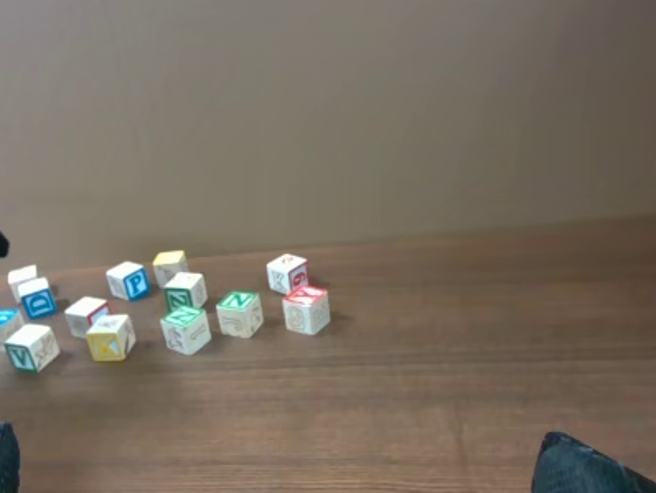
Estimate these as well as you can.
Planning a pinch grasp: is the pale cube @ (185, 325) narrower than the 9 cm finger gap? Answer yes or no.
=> Yes
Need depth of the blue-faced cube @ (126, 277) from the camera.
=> The blue-faced cube @ (126, 277) lies at roughly 56.6 cm from the camera.
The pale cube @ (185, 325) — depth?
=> Seen from the camera, the pale cube @ (185, 325) lies at a depth of 45.7 cm.
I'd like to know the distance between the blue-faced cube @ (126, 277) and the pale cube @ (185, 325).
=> The blue-faced cube @ (126, 277) and the pale cube @ (185, 325) are 14.0 cm apart.
